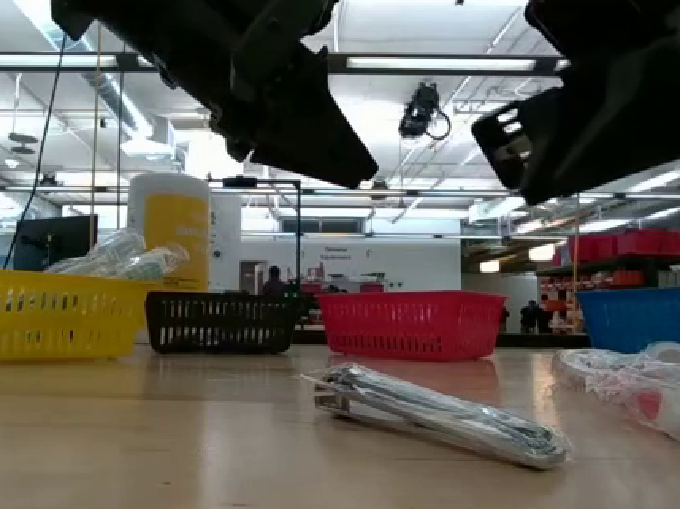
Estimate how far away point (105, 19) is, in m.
0.31
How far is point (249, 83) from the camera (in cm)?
23.8
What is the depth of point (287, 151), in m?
0.35
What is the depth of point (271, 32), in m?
0.24
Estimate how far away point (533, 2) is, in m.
0.28
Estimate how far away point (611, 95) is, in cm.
25.4
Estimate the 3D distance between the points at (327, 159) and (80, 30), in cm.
18.0
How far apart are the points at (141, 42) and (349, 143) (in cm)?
13.9
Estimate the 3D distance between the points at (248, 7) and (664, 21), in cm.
21.4
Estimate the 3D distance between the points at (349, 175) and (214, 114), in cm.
9.8
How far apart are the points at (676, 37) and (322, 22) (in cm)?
17.6
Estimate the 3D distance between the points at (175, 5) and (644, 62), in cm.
24.1
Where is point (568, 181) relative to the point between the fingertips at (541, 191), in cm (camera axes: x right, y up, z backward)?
0.7, 0.3, 1.1
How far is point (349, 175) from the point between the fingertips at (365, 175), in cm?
1.8
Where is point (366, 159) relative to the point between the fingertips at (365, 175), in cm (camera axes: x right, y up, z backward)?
-0.3, 0.6, 2.3
